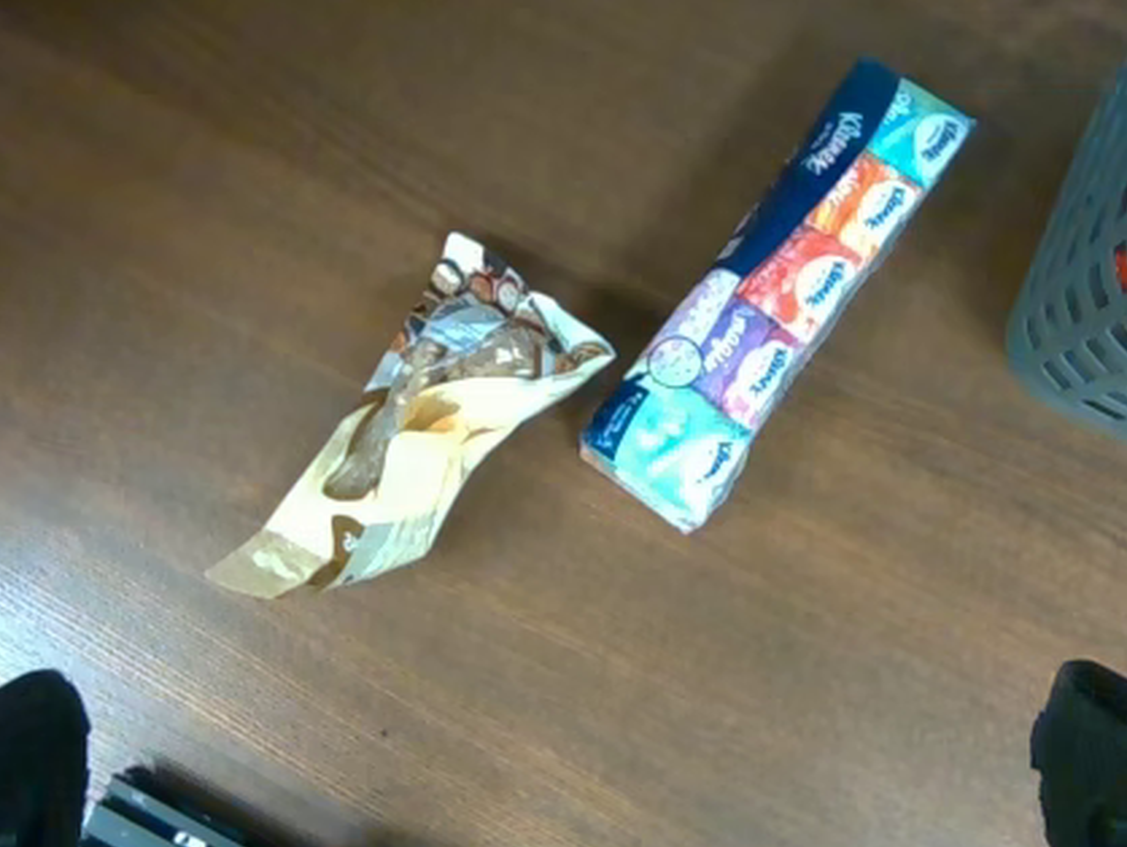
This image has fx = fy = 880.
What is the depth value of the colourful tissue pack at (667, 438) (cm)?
41.9 centimetres.

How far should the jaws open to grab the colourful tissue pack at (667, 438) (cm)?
About 6.6 centimetres, judging by the image.

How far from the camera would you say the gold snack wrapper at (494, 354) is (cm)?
43.2 centimetres from the camera.

